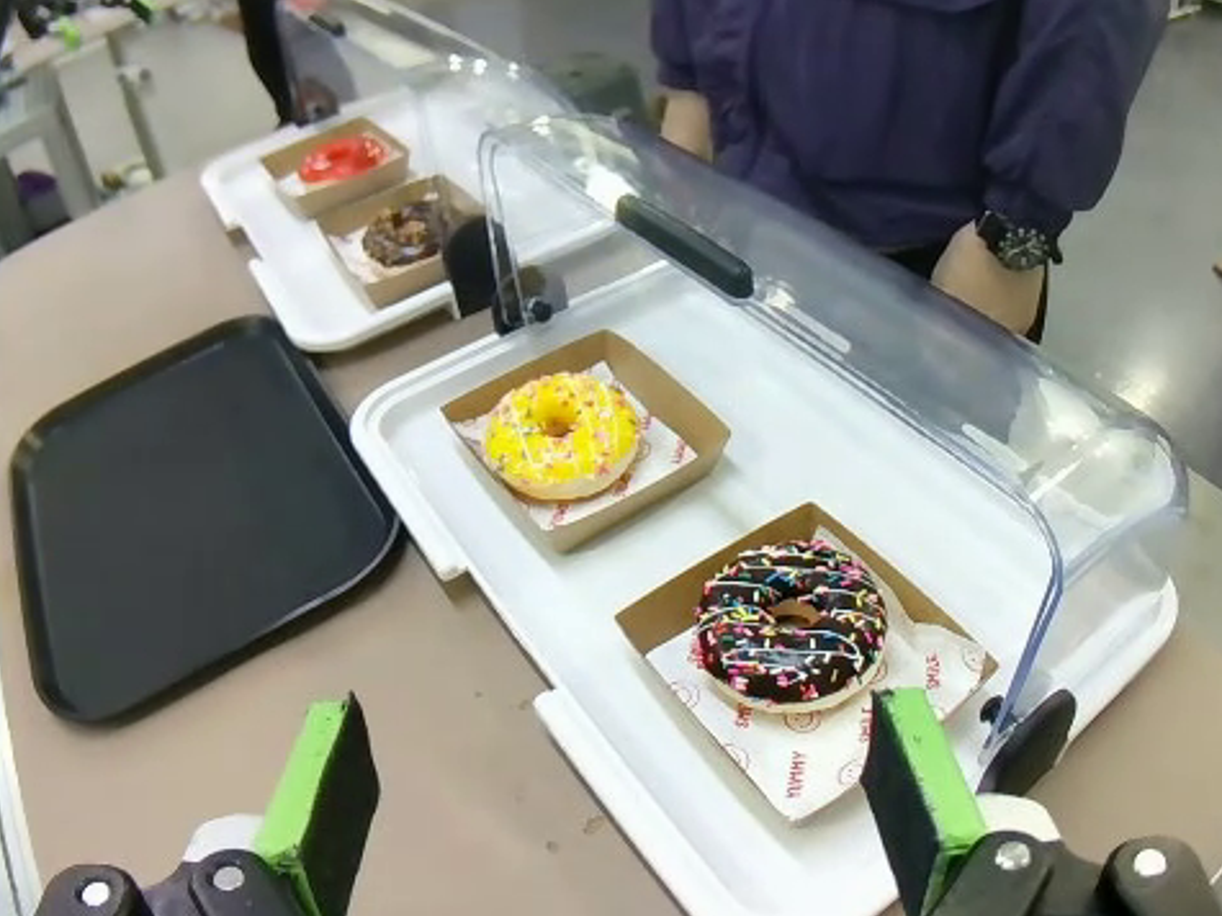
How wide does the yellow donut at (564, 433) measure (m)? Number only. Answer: 0.094
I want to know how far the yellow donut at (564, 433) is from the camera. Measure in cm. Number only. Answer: 55.9
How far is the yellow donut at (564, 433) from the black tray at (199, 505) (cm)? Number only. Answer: 26.4
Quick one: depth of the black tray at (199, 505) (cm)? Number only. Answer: 57.7
